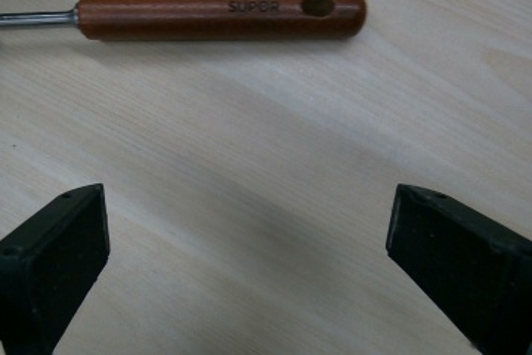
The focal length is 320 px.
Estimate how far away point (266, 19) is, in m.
0.140
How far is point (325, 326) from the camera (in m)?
0.146
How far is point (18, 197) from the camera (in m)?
0.156
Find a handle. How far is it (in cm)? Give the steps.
Location: (220, 18)
Opposite edges: (79, 19), (364, 19)
Size in the image = 364 - 79 = 285 px
Real size: about 12.7 cm
Distance = focal length * real size / size in the image = 320 * 12.7 / 285 = 14.3 cm
